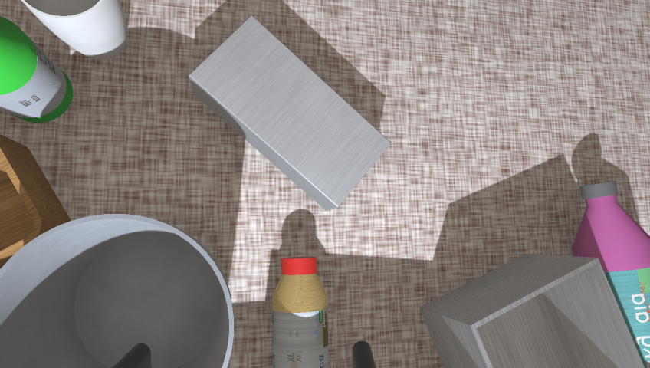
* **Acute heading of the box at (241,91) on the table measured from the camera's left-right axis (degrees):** 40
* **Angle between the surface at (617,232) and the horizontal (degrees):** 40
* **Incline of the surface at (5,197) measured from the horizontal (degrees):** 0
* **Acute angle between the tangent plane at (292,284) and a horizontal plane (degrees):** 39
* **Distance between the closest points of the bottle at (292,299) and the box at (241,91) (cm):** 4.3
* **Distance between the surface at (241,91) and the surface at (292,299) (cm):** 16.9
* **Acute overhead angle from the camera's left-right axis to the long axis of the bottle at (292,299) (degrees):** 88
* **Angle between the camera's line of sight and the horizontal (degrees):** 75
